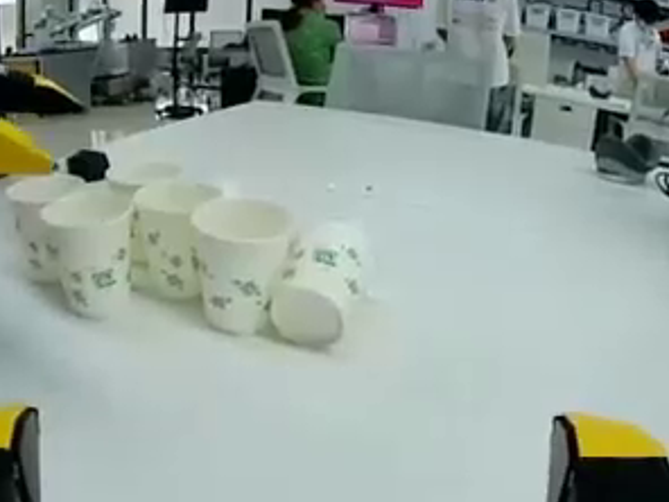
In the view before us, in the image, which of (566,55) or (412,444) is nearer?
(412,444)

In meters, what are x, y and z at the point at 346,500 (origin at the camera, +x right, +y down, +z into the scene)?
(0.009, 0.132, 0.228)

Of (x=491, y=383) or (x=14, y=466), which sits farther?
(x=491, y=383)

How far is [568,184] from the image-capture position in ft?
2.598

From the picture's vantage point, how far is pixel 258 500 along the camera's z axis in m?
0.222

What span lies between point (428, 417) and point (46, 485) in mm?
228

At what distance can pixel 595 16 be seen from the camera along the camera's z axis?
3.873m

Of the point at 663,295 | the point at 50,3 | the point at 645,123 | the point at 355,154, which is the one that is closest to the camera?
the point at 663,295

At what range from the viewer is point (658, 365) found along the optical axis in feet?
1.082

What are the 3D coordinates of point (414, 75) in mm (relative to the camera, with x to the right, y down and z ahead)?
(220, -459, 1198)

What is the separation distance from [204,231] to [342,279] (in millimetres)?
101

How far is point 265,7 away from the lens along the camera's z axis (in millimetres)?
4864

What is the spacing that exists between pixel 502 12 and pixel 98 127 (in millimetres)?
3567

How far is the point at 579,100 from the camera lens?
2.435 metres

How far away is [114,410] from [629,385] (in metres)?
0.365

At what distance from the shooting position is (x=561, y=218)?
63.0 centimetres

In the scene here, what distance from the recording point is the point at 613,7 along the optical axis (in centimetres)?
389.5

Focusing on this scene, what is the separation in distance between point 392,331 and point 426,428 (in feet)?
0.346

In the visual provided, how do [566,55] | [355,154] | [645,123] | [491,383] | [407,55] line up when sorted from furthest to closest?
[566,55] → [645,123] → [407,55] → [355,154] → [491,383]

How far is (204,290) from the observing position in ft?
1.122

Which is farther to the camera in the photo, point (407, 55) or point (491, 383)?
point (407, 55)

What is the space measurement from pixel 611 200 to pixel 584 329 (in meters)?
0.458

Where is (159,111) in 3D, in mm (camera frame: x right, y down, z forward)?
(-1794, -1406, 4516)
